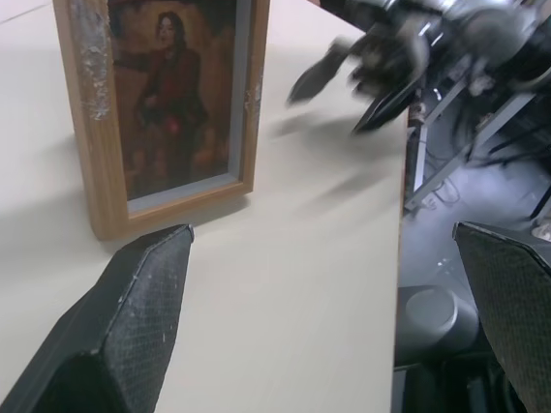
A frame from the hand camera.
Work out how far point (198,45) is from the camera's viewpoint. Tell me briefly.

Point (198,45) sits 212 mm from the camera.

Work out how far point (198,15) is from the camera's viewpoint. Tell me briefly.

Point (198,15) sits 203 mm from the camera.

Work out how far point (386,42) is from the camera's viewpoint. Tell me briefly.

Point (386,42) sits 317 mm from the camera.

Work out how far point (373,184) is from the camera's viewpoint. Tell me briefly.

Point (373,184) sits 354 mm from the camera.

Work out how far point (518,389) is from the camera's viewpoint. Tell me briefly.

Point (518,389) sits 72 mm from the camera.

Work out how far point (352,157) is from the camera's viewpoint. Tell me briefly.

Point (352,157) sits 365 mm from the camera.

